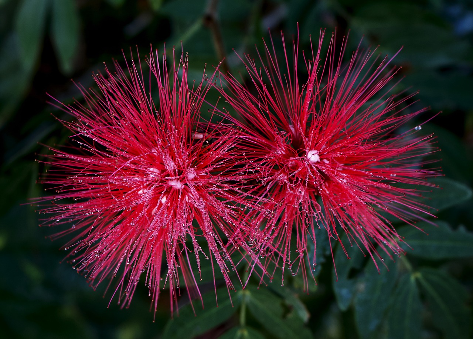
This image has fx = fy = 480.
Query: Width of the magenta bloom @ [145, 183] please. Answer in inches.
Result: 2.6 in
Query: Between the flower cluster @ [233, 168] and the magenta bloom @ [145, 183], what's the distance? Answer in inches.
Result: 0.9 in
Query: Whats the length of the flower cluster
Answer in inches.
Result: 4.1 in
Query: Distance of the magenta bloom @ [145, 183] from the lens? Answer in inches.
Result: 4.9 in
